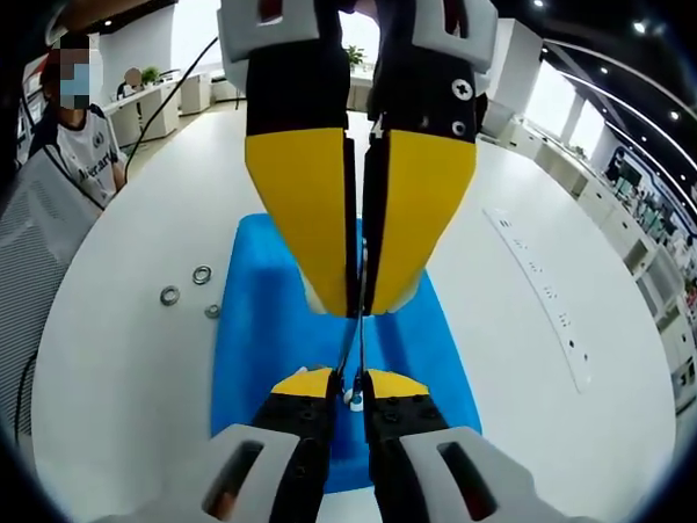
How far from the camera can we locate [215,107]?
3033mm

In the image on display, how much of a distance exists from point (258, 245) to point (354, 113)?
0.578 meters

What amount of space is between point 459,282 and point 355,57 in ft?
10.052

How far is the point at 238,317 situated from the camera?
0.135m

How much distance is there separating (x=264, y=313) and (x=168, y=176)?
29.0 centimetres

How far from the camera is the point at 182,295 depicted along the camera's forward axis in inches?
6.59

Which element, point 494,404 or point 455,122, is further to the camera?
point 494,404

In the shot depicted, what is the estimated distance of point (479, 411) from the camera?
5.39 inches

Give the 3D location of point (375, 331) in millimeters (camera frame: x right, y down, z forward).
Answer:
(19, 51, 173)

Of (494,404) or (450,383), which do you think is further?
(494,404)

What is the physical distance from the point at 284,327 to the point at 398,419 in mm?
116

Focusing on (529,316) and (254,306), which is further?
(529,316)

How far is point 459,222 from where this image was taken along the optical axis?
0.291 meters

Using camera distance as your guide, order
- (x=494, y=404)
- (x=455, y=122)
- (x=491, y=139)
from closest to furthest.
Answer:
(x=455, y=122) < (x=494, y=404) < (x=491, y=139)

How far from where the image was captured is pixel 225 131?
414mm

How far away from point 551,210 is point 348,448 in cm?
58.9

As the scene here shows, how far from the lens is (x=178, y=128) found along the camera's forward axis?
2.401 metres

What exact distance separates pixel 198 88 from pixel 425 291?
13.926ft

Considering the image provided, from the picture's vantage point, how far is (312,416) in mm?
67

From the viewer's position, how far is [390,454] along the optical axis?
5.3 cm

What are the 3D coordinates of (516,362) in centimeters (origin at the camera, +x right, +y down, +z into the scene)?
(14.8, 9.0, 16.6)

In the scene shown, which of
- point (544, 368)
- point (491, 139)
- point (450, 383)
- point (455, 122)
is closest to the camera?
point (455, 122)

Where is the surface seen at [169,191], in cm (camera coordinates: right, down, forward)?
(-24.1, -9.3, 25.6)
